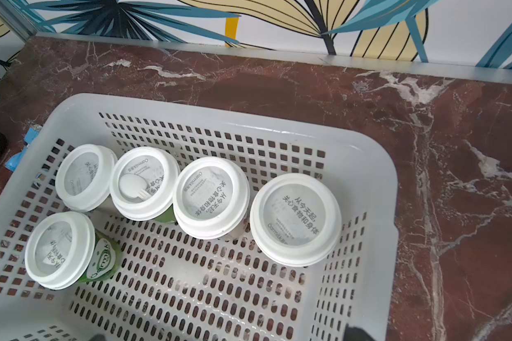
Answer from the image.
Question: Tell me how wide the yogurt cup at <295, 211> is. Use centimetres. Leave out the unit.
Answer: 6.9

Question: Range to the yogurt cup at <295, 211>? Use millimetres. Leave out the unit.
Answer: 224

